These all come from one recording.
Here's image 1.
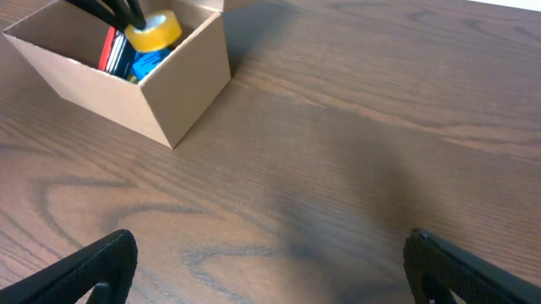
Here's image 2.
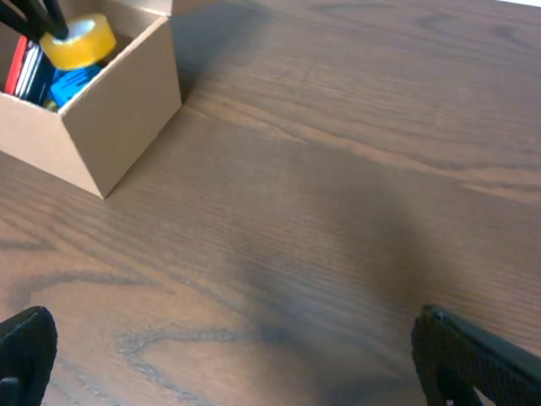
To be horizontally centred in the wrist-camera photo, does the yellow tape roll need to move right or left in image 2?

right

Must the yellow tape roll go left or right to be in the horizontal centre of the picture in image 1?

right

